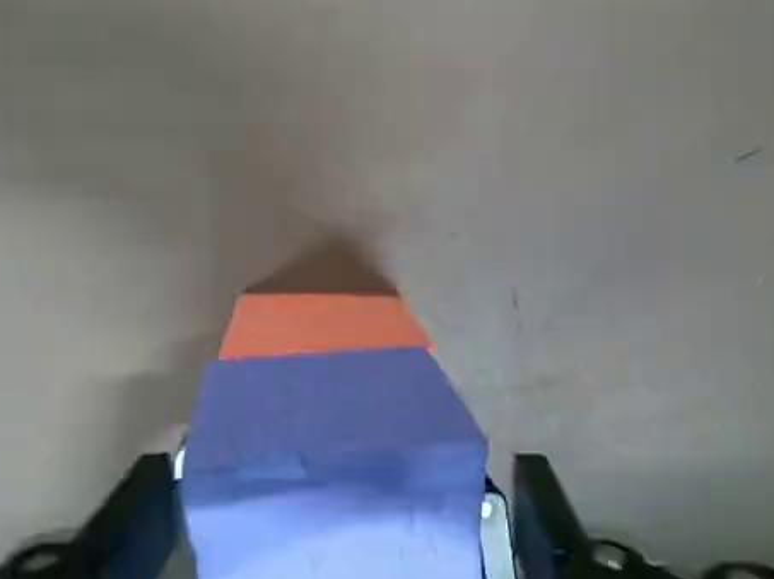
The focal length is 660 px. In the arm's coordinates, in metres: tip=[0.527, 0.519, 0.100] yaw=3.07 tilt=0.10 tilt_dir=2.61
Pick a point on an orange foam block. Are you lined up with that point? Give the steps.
Orange foam block: at (270, 325)
Going straight down, the gripper lands at: (348, 466)
Error right in the image ≈ -0.021 m
Error up in the image ≈ 0.020 m
Image right, in the arm's axes = (cos(yaw), sin(yaw)) = (cos(3.07), sin(3.07)) = (-0.997, 0.072)
Image up, in the arm's axes = (-sin(yaw), cos(yaw)) = (-0.072, -0.997)
Move = error right × image right + error up × image up = -0.021 × (-0.997, 0.072) + 0.020 × (-0.072, -0.997) = (0.019, -0.021) m
New position = tip + move = (0.527, 0.519) + (0.019, -0.021) = (0.546, 0.498) m
Distance to move = √(0.019² + (-0.021)²) = 0.028 m
Lined up (within 0.02 m)? 0.028 ≥ 0.02, so no
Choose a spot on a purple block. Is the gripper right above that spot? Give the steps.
Purple block: at (335, 479)
Going straight down, the gripper lands at: (348, 466)
Error right in the image ≈ -0.003 m
Error up in the image ≈ 0.018 m
Image right, in the arm's axes = (cos(yaw), sin(yaw)) = (cos(3.07), sin(3.07)) = (-0.997, 0.072)
Image up, in the arm's axes = (-sin(yaw), cos(yaw)) = (-0.072, -0.997)
Move = error right × image right + error up × image up = -0.003 × (-0.997, 0.072) + 0.018 × (-0.072, -0.997) = (0.002, -0.018) m
New position = tip + move = (0.527, 0.519) + (0.002, -0.018) = (0.529, 0.501) m
Distance to move = √(0.002² + (-0.018)²) = 0.018 m
Lined up (within 0.02 m)? 0.018 < 0.02, so yes
